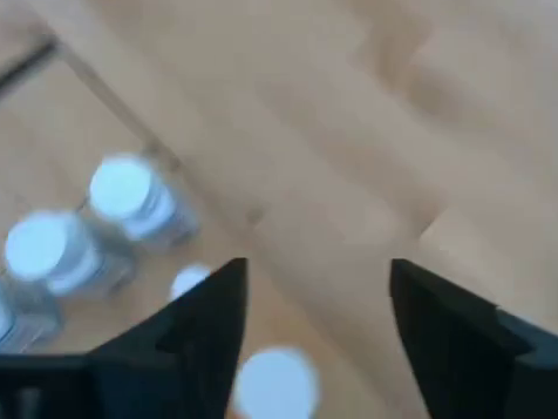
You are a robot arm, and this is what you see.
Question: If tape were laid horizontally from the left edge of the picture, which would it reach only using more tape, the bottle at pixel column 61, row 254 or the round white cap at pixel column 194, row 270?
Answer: The round white cap

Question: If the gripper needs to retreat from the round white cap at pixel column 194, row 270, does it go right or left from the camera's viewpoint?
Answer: Right

